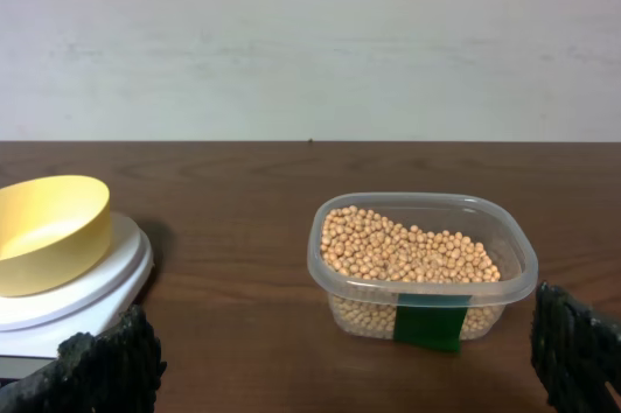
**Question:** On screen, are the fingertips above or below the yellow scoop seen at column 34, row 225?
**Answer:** below

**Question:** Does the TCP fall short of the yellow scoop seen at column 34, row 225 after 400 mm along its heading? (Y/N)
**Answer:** N

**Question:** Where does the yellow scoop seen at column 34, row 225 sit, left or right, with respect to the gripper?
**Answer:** left

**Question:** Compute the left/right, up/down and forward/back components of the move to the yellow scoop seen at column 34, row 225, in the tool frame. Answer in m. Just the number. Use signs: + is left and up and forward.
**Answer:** (0.266, -0.089, 0.222)

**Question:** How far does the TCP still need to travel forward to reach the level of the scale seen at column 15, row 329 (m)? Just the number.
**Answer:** 0.134

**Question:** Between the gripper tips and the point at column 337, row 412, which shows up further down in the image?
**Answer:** the point at column 337, row 412

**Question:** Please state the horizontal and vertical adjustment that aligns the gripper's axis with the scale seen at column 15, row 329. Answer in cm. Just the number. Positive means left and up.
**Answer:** (22.8, -12.6)

